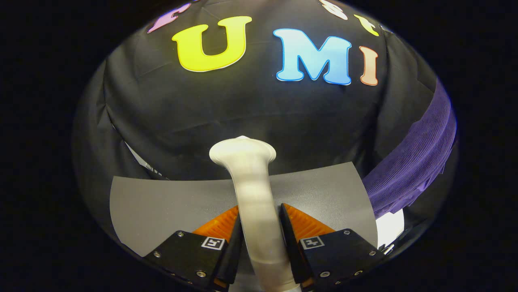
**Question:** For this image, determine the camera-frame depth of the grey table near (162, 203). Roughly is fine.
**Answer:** 16 cm

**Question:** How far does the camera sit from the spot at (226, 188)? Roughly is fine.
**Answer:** 18 cm

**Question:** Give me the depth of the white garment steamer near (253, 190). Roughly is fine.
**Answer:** 13 cm

